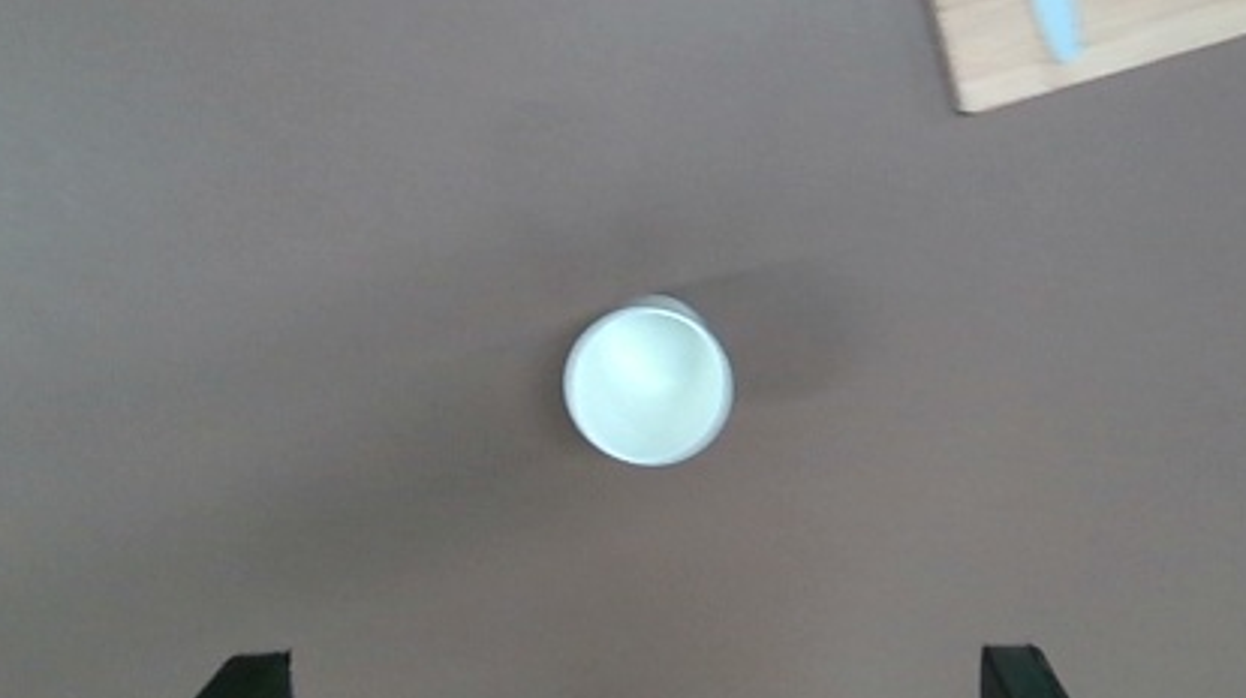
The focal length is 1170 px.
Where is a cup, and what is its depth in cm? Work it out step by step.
Pixel: (651, 380)
Endpoints: (575, 423), (723, 349)
Size in pixels = √((723 - 575)² + (423 - 349)²) = 165 px
Actual size ≈ 7.9 cm
Distance = focal length × actual size / size in pixels = 1170 × 7.9 / 165 = 56.0 cm
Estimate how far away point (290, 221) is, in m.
0.622
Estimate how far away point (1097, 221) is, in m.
0.623
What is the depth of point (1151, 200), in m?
0.621
